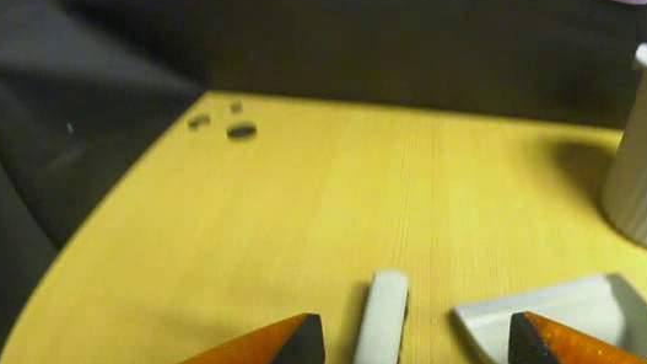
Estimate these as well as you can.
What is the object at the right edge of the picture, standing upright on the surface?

A pale, roughly cylindrical object

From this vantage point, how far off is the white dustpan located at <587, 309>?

Approximately 33.2 centimetres

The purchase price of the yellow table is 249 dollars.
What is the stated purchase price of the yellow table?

The stated purchase price of the yellow table is 249 dollars.

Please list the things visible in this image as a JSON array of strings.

["yellow tabletop", "white elongated object", "white dustpan-like object", "pale cylindrical object", "dark spots on the tabletop", "orange and black gripper fingers", "dark background"]

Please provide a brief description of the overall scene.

A yellow tabletop with a few pale objects on it is seen against a dark background. Orange and black gripper fingers extend into view from the bottom edge. The image is somewhat blurry.

